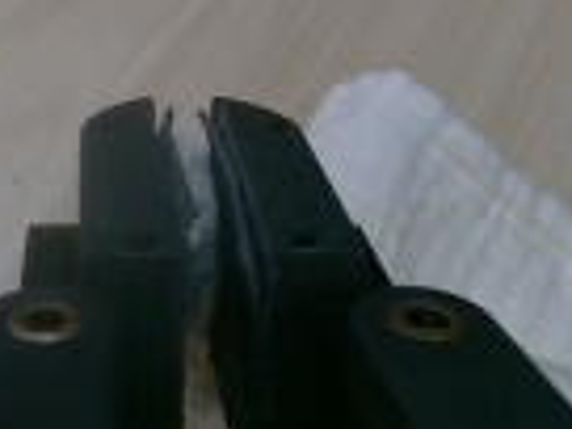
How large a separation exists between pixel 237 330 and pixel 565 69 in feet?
0.819

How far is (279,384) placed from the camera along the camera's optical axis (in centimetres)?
8.0

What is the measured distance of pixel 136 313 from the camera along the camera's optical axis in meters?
0.077

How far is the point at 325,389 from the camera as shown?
0.081 metres

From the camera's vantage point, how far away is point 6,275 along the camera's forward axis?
0.679ft

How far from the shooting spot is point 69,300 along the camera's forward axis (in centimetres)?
7.2

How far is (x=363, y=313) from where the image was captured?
0.076 m

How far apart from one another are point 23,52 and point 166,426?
0.611 ft

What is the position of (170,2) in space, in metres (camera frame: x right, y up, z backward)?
(-0.035, 0.064, -0.272)

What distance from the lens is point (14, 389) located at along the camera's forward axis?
63 mm

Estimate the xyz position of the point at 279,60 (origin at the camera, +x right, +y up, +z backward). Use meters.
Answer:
(-0.002, 0.046, -0.273)

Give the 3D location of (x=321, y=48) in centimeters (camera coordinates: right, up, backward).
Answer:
(1.0, 5.1, -28.1)

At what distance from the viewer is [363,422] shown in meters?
0.071

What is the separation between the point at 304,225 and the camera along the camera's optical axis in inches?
3.20
